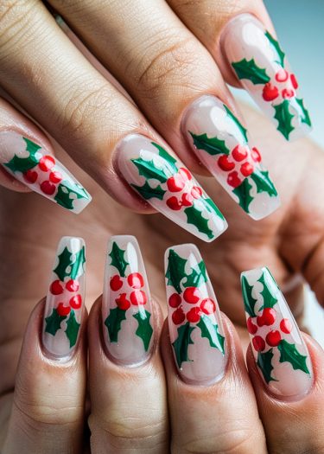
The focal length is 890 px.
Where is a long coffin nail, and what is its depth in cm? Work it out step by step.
Pixel: (193, 316)
Edges: (181, 246), (205, 384)
Size in the image = sqrt((205 - 181)^2 + (384 - 246)^2) = 140 px
True size ≈ 2.6 cm
Distance = focal length * true size / size in the image = 890 * 2.6 / 140 = 16.5 cm
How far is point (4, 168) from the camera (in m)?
0.164
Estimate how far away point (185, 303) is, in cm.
16.5
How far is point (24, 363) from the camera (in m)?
0.170
